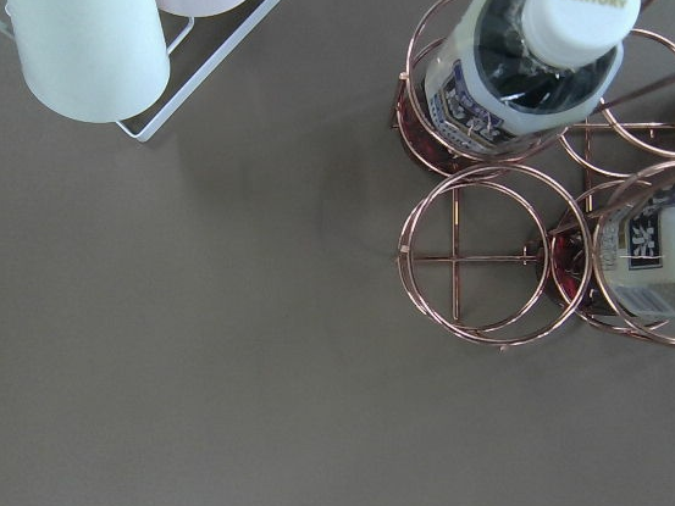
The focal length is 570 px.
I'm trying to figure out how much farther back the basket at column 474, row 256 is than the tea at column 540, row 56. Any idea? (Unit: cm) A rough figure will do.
16
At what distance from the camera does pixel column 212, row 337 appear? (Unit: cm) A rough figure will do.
37
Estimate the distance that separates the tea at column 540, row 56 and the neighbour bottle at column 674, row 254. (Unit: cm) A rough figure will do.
9
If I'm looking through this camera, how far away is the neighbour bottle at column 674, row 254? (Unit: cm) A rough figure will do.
22
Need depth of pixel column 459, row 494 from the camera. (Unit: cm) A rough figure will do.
37
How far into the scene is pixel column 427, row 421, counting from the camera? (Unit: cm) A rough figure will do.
37
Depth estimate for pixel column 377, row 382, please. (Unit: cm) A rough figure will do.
37
